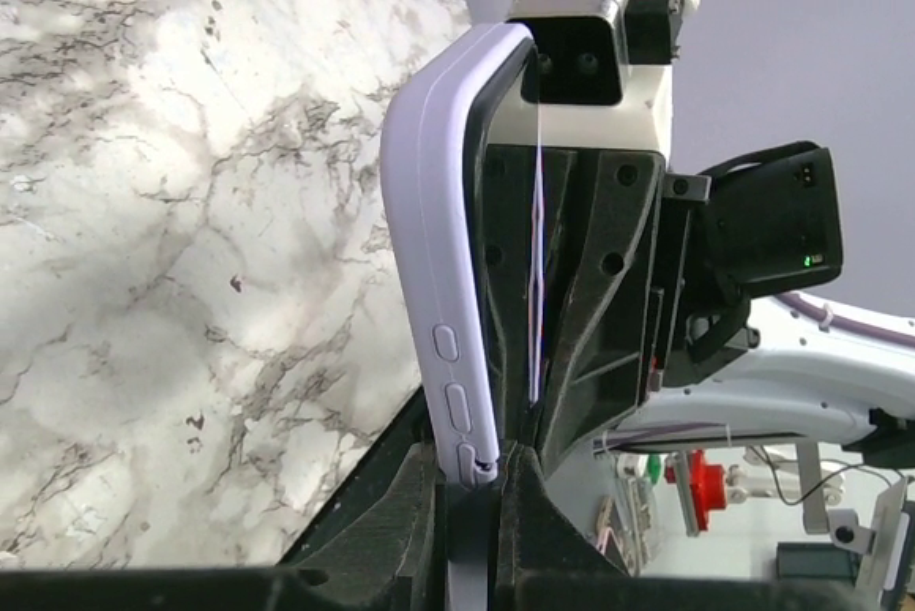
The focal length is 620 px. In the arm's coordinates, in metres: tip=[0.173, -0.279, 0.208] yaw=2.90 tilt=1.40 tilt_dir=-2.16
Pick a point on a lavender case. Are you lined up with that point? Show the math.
Lavender case: at (450, 296)
Going straight down, the gripper lands at: (25, 502)
Offset right in the image ≈ -0.055 m (measured parallel to the ground, though from here the point appears right of the landing spot)
Offset up in the image ≈ 0.014 m
Image right, in the arm's axes = (cos(yaw), sin(yaw)) = (cos(2.90), sin(2.90)) = (-0.971, 0.239)
Image up, in the arm's axes = (-sin(yaw), cos(yaw)) = (-0.239, -0.971)
Move = offset right * image right + offset up * image up = -0.055 * (-0.971, 0.239) + 0.014 * (-0.239, -0.971) = (0.050, -0.027) m
New position = tip + move = (0.173, -0.279) + (0.050, -0.027) = (0.223, -0.306) m
Distance to move = sqrt(0.050^2 + (-0.027)^2) = 0.057 m
Lined up (within 0.02 m)? 0.057 >= 0.02, so no
